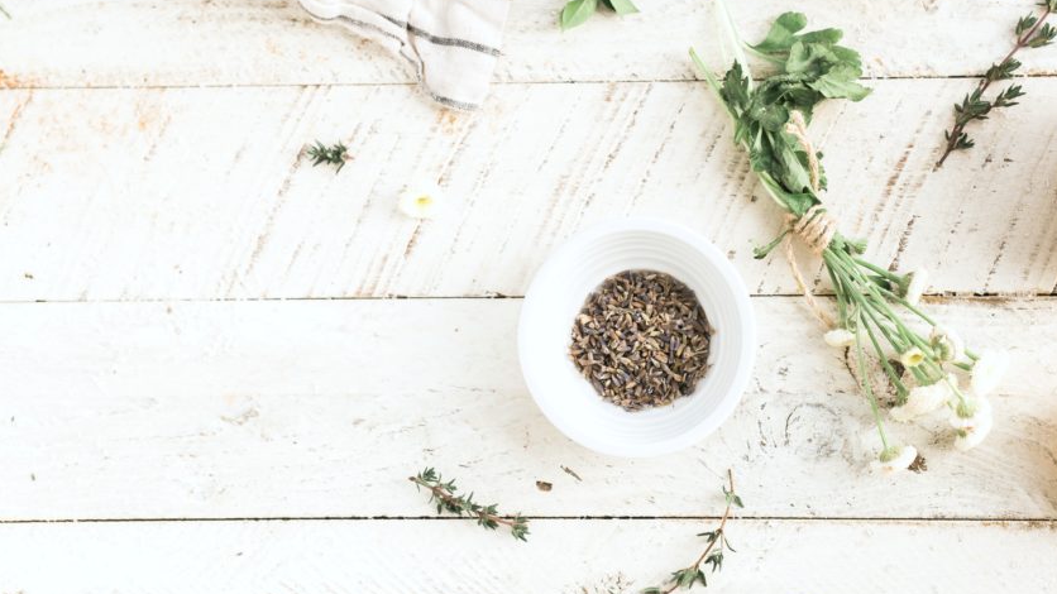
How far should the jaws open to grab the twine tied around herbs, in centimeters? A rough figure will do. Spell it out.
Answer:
Two centimetres.
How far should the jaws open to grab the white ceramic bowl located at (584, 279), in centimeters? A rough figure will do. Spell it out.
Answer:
Nine centimetres.
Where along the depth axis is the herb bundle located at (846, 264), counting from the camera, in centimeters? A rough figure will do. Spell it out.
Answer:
Fifty-three centimetres.
